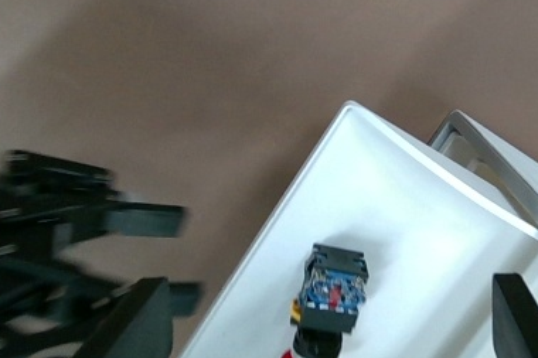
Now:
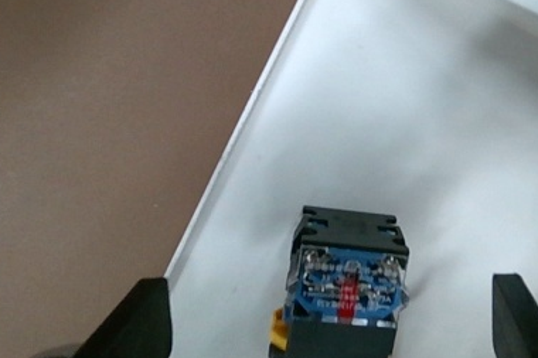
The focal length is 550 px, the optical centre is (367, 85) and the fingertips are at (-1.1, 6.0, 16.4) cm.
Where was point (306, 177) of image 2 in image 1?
[317, 227]
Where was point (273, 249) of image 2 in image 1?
[295, 264]
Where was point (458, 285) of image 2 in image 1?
[395, 288]
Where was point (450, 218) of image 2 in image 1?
[394, 256]
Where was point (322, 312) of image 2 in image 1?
[320, 303]
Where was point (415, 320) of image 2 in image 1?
[369, 311]
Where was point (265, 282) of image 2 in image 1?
[287, 277]
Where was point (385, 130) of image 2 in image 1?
[363, 207]
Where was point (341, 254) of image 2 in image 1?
[333, 273]
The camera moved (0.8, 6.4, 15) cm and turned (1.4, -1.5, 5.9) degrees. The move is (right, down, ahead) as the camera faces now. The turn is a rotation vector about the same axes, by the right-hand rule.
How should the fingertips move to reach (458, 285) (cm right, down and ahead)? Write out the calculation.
Same point in image 1: (395, 288)
Lens distortion: small
With the camera's turn undone = (395, 288) rotated by (-1.4, 1.5, -5.9) degrees = (431, 299)
Parallax in x = 431 - 458 = -27 px
Pixels from centre = 431 - 367 = 64 px
Depth = (focal length * move right - pixels from centre * move ahead) / parallax = (550 * 0.8 - 64 * 15) / (-27) = (440 - 960) / (-27) = -520 / (-27) = 19.3 cm
Right of the camera = (x - centre x) * depth / focal length = (458 - 367) * 19.3 / 550 = 3.2 cm
Down from the camera = (y - centre y) * depth / focal length = (285 - 85) * 19.3 / 550 = 7.0 cm
From the fingertips = (right, down, depth) - fingertips = (3.2, 7.0, 19.3) - (-1.1, 6.0, 16.4) = (4.3, 1.0, 2.9) cm
Between the fingers? no
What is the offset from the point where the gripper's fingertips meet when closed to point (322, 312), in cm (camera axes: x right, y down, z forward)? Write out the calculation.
Same point in image 1: (320, 303)
Lens distortion: small
With the camera's turn undone = (320, 303) rotated by (-1.4, 1.5, -5.9) degrees = (358, 321)
Parallax in x = 358 - 322 = 36 px
Pixels from centre = 358 - 367 = -9 px
Depth = (focal length * move right - pixels from centre * move ahead) / parallax = (550 * 0.8 - (-9) * 15) / 36 = (440 - (-135)) / 36 = 575 / 36 = 16.0 cm
Right of the camera = (x - centre x) * depth / focal length = (322 - 367) * 16.0 / 550 = -1.3 cm
Down from the camera = (y - centre y) * depth / focal length = (312 - 85) * 16.0 / 550 = 6.6 cm
From the fingertips = (right, down, depth) - fingertips = (-1.3, 6.6, 16.0) - (-1.1, 6.0, 16.4) = (-0.2, 0.6, -0.4) cm
Between the fingers? yes
